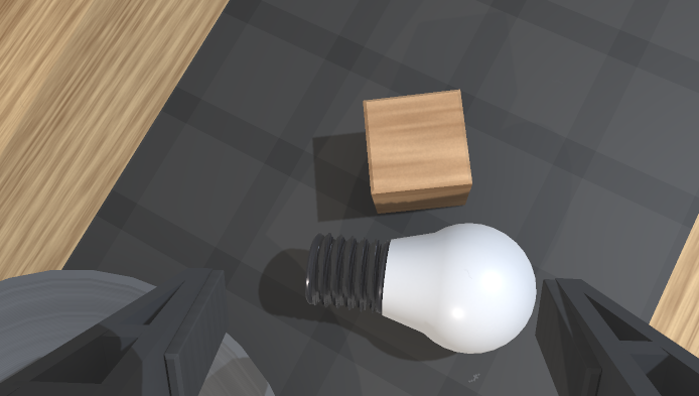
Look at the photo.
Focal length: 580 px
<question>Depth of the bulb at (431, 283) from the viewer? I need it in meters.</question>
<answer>0.179 m</answer>
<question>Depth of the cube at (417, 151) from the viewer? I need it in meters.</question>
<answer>0.195 m</answer>
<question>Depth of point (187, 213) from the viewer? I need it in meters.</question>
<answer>0.235 m</answer>
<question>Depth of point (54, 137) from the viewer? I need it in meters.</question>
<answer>0.251 m</answer>
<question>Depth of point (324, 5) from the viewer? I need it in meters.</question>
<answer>0.250 m</answer>
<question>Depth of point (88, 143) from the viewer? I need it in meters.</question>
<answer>0.248 m</answer>
